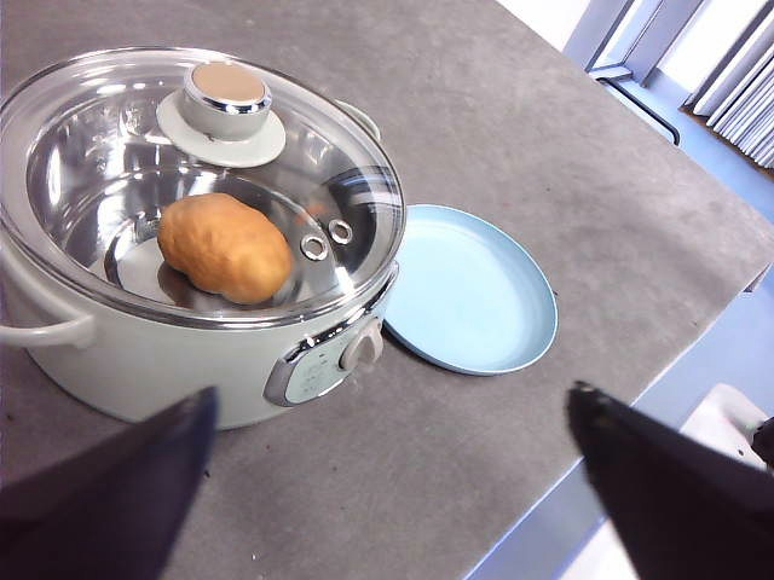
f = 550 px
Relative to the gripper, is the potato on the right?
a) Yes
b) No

b

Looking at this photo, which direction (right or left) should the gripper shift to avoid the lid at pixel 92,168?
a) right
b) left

a

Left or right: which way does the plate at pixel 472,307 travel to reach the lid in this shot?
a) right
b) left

b

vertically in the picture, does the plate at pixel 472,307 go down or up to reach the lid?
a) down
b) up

b

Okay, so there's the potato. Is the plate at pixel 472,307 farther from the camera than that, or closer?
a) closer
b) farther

b

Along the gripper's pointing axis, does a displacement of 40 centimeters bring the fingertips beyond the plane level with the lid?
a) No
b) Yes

b

